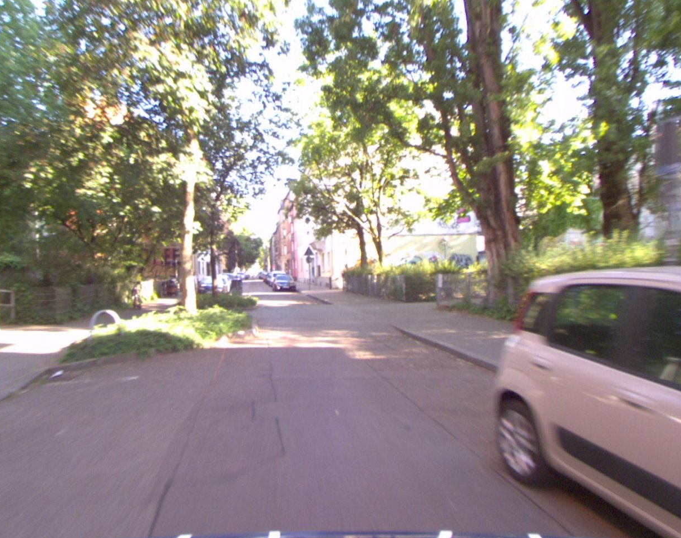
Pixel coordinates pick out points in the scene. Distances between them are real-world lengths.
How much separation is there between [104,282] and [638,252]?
18.0 metres

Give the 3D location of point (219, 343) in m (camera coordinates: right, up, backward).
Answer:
(-2.73, -1.64, -10.78)

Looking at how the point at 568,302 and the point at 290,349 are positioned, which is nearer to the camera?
the point at 568,302

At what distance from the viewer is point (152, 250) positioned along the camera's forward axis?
35024 mm

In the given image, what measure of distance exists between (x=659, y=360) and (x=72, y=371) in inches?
326

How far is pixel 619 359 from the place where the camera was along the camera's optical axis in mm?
2879

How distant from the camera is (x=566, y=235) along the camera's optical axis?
2995cm

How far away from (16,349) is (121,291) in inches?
458

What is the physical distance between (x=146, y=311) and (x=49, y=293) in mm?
5182

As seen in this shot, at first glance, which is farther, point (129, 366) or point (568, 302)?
point (129, 366)

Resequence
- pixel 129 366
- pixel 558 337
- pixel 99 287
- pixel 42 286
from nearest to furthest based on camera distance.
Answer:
pixel 558 337 → pixel 129 366 → pixel 42 286 → pixel 99 287

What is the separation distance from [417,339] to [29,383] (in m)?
7.75

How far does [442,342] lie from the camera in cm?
1095

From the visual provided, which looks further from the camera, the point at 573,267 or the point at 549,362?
the point at 573,267

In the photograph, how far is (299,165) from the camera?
84.1 ft

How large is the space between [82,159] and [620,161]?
46.0 feet

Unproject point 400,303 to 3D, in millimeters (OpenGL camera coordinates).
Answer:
(2256, -1456, -21519)

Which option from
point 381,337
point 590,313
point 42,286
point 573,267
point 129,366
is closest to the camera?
point 590,313

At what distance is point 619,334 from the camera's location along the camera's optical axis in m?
2.97

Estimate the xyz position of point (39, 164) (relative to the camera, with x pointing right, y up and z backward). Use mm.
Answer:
(-7257, 2503, -11297)

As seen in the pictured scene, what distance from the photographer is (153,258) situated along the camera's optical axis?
35.0 m

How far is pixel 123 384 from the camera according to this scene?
297 inches

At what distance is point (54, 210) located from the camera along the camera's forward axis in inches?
932
